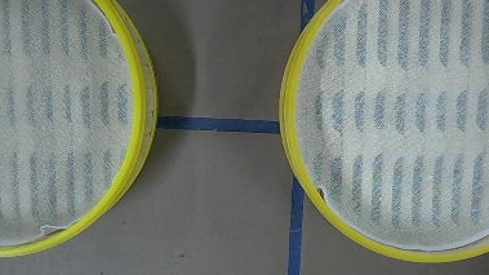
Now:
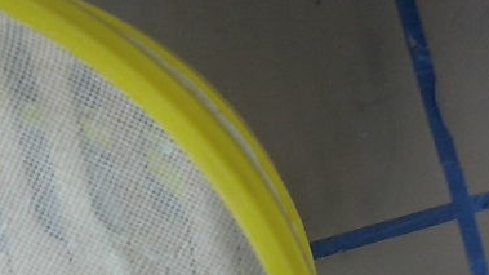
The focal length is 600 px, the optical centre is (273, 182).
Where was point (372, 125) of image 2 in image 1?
[261, 53]
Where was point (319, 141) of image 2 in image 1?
[224, 51]
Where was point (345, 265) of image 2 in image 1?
[215, 140]
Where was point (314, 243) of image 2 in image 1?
[199, 118]
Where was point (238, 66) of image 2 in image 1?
out of view
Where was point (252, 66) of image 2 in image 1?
out of view
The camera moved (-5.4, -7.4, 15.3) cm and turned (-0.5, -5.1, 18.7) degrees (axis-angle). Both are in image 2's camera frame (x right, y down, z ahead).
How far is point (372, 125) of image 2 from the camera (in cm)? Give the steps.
Same point in image 1: (261, 53)
Lens distortion: small
With the camera's turn undone = (261, 53) rotated by (0.5, 5.1, -18.7) degrees = (272, 50)
Shift in x = 272 − 372 = -100 px
Pixels from centre = 272 − 273 = -1 px
Depth = (focal length × move right − pixels from centre × move ahead) / shift = (600 × (-5.4) − (-1) × 15.3) / (-100) = (-3240 − (-15.3)) / (-100) = -3224.7 / (-100) = 32.2 cm
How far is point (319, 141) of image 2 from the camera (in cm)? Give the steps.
Same point in image 1: (224, 51)
Lens distortion: small
With the camera's turn undone = (224, 51) rotated by (0.5, 5.1, -18.7) degrees = (236, 60)
Shift in x = 236 − 319 = -83 px
Pixels from centre = 236 − 273 = -37 px
Depth = (focal length × move right − pixels from centre × move ahead) / shift = (600 × (-5.4) − (-37) × 15.3) / (-83) = (-3240 − (-566.1)) / (-83) = -2673.9 / (-83) = 32.2 cm
